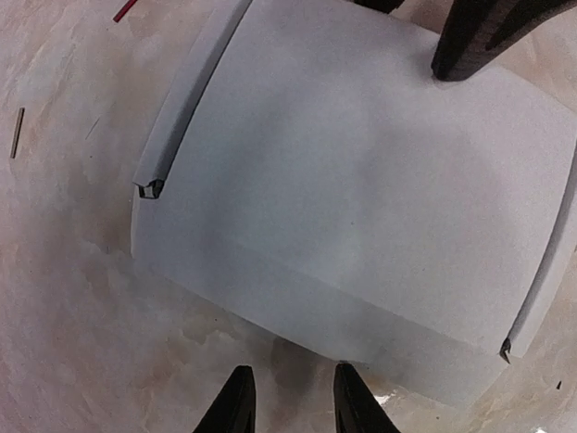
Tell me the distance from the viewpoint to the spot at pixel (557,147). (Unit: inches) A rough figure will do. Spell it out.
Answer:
three inches
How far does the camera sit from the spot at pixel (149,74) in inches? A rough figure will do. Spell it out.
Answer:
five inches
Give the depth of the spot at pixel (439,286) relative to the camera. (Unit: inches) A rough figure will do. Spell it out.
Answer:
three inches
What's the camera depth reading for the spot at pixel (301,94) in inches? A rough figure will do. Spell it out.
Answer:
three inches
